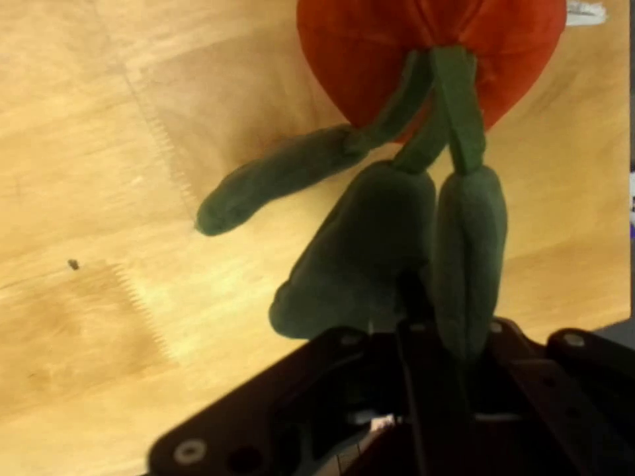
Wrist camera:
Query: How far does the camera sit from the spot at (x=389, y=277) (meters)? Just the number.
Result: 0.153
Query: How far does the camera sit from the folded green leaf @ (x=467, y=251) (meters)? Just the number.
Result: 0.113
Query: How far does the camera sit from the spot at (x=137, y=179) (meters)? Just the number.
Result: 0.235
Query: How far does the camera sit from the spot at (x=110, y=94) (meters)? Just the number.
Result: 0.217
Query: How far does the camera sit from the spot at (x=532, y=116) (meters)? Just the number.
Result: 0.244
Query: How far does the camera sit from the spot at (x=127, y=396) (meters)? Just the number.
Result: 0.290
